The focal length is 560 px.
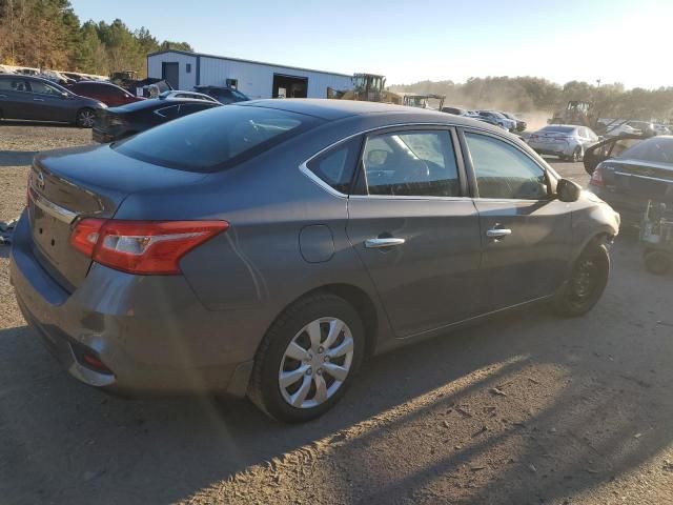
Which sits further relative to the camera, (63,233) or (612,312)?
(612,312)

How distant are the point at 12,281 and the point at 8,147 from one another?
999 cm

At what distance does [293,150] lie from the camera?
277cm

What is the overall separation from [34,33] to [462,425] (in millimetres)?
75788

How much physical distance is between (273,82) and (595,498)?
46.3 m

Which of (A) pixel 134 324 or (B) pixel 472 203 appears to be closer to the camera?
(A) pixel 134 324

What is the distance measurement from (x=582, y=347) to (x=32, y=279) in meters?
3.74

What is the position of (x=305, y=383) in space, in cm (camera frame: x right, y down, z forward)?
(-16, 68, 288)

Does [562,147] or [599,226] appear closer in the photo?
[599,226]

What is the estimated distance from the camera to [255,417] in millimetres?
3004

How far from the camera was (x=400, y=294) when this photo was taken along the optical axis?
312 centimetres

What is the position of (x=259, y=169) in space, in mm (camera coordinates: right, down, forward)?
(-364, -388, 2617)

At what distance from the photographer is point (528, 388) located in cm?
357

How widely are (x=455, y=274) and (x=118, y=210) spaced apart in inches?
78.9

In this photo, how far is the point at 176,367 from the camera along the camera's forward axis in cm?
241

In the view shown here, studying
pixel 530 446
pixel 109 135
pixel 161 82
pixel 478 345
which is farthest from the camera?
pixel 161 82

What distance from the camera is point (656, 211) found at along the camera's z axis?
21.3 feet

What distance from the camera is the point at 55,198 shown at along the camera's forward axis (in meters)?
2.67

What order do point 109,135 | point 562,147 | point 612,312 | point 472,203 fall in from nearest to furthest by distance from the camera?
1. point 472,203
2. point 612,312
3. point 109,135
4. point 562,147

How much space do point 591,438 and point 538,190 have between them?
1794 millimetres

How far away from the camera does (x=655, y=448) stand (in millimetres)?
3035

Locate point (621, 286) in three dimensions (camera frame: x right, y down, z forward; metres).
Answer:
(3.06, 0.37, 5.97)

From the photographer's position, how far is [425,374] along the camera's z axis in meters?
3.63
